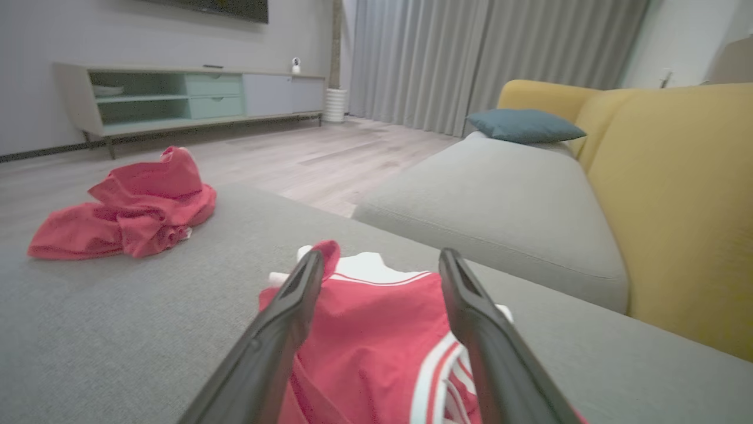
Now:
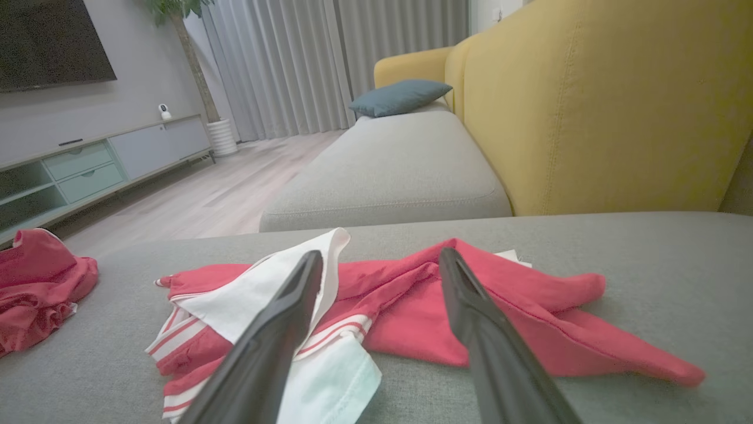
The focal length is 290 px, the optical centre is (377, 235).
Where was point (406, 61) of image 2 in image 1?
[540, 90]
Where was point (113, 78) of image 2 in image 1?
[265, 21]
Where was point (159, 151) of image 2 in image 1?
[279, 99]
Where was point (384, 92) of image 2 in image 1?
[510, 115]
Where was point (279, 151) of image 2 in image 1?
[379, 135]
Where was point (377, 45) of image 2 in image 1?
[515, 65]
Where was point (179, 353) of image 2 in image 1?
hidden
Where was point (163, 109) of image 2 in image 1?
[296, 63]
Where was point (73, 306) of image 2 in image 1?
[188, 231]
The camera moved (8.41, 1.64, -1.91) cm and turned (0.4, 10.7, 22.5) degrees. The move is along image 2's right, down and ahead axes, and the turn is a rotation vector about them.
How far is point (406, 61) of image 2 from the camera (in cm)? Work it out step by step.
Same point in image 1: (540, 90)
Lens distortion: small
With the camera's turn undone = (540, 90) rotated by (-0.4, -10.7, -22.5) degrees = (415, 64)
Parallax in x = 415 − 406 = 9 px, too small to triangulate
Depth ≈ 250.7 cm
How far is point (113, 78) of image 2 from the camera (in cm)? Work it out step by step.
Same point in image 1: (265, 21)
Lens distortion: too large to triangulate
Depth ≈ 220.4 cm
